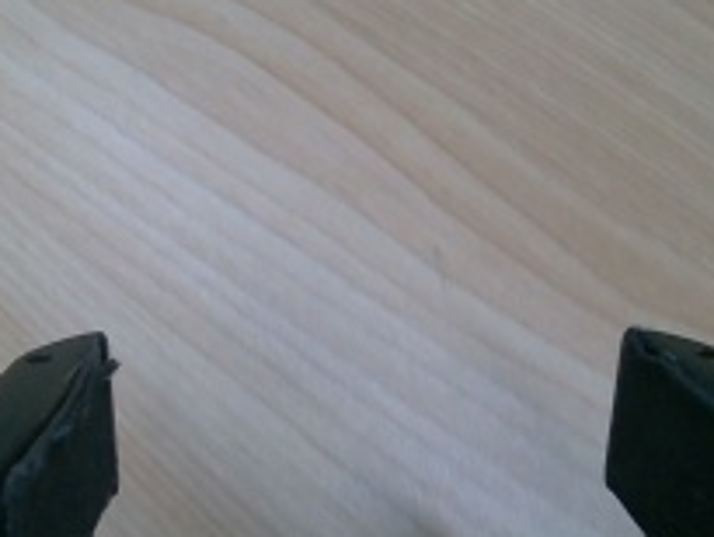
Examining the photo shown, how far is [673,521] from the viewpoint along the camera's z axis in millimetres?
86

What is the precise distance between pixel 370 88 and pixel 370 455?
0.086m

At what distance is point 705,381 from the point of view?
0.277 feet

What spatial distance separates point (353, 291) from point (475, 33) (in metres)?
0.082

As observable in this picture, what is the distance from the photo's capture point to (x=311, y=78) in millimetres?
175

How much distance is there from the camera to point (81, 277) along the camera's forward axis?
139 mm

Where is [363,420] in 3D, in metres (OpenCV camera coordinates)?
(0.001, 0.027, 0.135)

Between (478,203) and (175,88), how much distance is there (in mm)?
70

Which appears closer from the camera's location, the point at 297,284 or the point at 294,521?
the point at 294,521

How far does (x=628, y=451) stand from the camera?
0.095m

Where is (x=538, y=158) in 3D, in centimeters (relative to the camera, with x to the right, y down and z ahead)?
(4.0, -2.4, 17.6)

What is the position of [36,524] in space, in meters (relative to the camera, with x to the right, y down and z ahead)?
(-0.030, 0.024, 0.067)

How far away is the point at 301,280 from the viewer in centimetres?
14.8

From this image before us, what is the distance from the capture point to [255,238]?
0.493ft

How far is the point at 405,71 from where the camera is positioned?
0.598 feet

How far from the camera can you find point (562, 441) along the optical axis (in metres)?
0.141

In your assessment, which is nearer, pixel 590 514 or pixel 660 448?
pixel 660 448

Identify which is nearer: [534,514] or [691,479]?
[691,479]

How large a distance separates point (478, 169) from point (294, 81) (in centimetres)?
4.6

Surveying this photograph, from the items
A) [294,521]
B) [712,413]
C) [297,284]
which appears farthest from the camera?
[297,284]

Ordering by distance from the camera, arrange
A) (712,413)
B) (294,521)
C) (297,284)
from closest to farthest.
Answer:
(712,413)
(294,521)
(297,284)
